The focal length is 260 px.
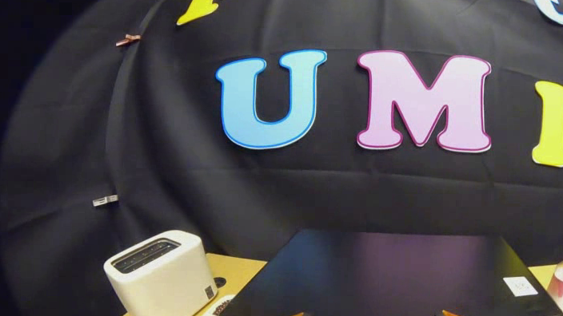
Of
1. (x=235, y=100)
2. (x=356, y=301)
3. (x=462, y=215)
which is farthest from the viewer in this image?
(x=235, y=100)

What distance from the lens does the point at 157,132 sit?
0.911m

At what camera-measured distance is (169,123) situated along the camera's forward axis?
886mm

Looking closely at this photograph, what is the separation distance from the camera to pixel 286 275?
0.267 m

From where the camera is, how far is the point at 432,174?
0.606 m

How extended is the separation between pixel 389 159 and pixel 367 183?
0.094 metres

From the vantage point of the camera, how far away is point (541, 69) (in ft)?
1.518

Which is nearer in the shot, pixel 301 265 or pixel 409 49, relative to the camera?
pixel 301 265

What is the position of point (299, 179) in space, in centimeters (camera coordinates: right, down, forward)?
(5.1, 6.8, 73.9)

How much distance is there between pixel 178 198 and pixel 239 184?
27.0 cm

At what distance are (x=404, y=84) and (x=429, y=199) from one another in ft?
1.213

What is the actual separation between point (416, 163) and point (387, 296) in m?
0.514

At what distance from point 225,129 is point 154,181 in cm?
37.7

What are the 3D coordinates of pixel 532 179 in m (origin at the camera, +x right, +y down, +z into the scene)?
(0.693, 0.028, 0.491)

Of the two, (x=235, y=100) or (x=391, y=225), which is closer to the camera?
(x=391, y=225)

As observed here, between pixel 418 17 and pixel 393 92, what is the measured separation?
0.306 meters

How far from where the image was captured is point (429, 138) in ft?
1.986

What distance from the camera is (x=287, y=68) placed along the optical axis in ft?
2.418

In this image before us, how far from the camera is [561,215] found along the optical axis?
44.2 cm

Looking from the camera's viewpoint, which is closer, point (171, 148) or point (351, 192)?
point (351, 192)

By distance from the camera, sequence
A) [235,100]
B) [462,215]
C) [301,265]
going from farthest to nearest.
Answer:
[235,100]
[462,215]
[301,265]

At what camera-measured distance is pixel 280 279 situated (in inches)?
10.25

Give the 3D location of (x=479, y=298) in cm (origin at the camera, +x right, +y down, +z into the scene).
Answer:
(17.4, 14.5, 15.4)
